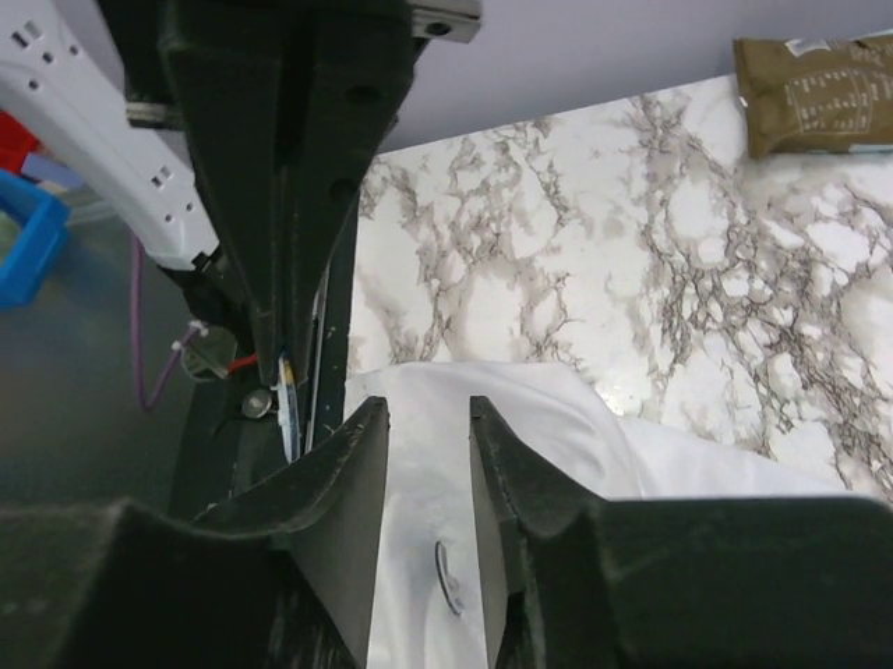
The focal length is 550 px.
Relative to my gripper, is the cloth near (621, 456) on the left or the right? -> From what I can see, right.
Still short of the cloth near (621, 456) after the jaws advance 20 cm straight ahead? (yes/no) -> No.
